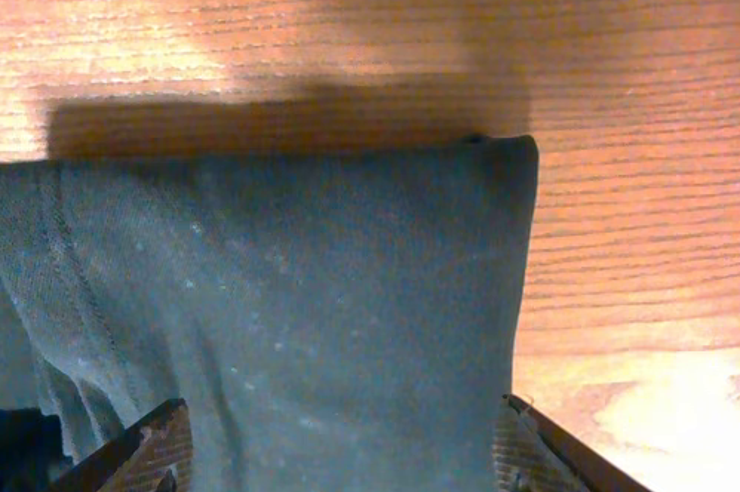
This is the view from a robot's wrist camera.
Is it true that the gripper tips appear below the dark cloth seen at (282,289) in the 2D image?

yes

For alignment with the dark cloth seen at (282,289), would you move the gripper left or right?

left

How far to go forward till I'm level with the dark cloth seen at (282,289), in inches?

2.3 in

